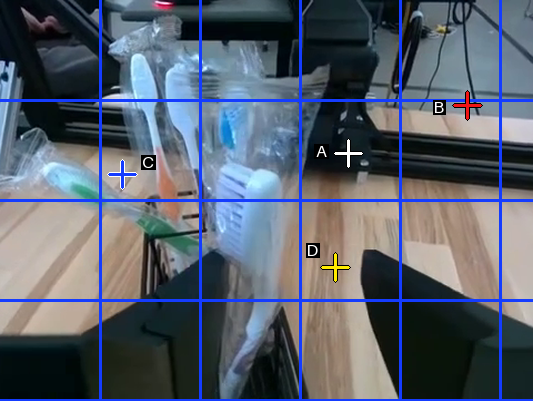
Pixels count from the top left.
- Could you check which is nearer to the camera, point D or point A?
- Point D.
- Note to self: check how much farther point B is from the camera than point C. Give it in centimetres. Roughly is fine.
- 195 cm.
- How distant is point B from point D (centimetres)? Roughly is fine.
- 251 cm.
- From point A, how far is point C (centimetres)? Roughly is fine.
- 27 cm.
